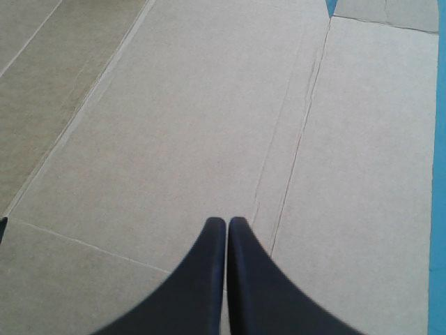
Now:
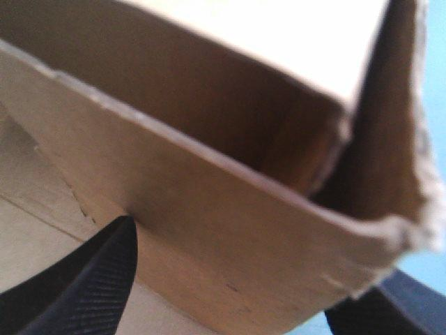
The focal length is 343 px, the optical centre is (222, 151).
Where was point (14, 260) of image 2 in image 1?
[50, 93]
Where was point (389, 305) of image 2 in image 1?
on the gripper
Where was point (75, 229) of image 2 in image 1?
[86, 66]
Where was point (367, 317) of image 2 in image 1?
on the gripper
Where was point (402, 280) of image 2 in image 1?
on the gripper
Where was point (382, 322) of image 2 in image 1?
on the gripper
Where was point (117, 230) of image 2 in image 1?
on the gripper
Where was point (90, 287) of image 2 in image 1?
on the gripper
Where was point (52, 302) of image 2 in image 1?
on the gripper
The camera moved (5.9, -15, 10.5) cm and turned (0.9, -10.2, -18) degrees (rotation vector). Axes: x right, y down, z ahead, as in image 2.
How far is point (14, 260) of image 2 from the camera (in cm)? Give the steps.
In image 1: (50, 93)
Lens distortion: small
With the camera's turn undone = (50, 93) rotated by (-0.9, 10.2, 18) degrees = (143, 64)
Shift in y = 64 - 260 = -196 px
Pixels from centre = 64 - 151 = -87 px
Depth = (focal length * move down - pixels from centre * move ahead) / shift = (343 * (-15) - (-87) * 10.5) / (-196) = (-5145 - (-913.5)) / (-196) = -4231.5 / (-196) = 21.6 cm
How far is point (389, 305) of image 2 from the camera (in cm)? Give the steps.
In image 1: it moves with the camera, so can't triangulate
Estimated depth ~ 7.2 cm
